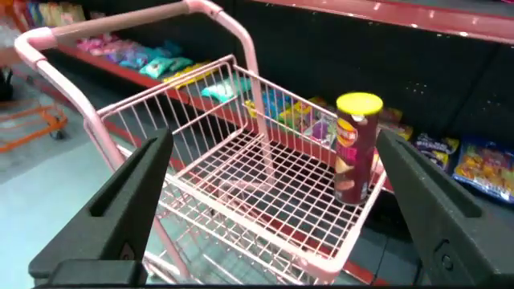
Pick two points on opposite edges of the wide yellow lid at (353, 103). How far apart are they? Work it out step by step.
True size ≈ 7.1 cm
Endpoints: (336, 103), (382, 103)
Apparent size = 382 − 336 = 46 px
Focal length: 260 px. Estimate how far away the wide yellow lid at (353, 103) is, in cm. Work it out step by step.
Depth = focal length × true size ÷ apparent size = 260 × 7.1 ÷ 46 = 40.1 cm
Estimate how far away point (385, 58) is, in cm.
84.2
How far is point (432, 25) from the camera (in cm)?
48.7
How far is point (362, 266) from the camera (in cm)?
95.3
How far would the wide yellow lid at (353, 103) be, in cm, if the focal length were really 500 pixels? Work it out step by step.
Depth = focal length × true size ÷ apparent size = 500 × 7.1 ÷ 46 = 77.2 cm
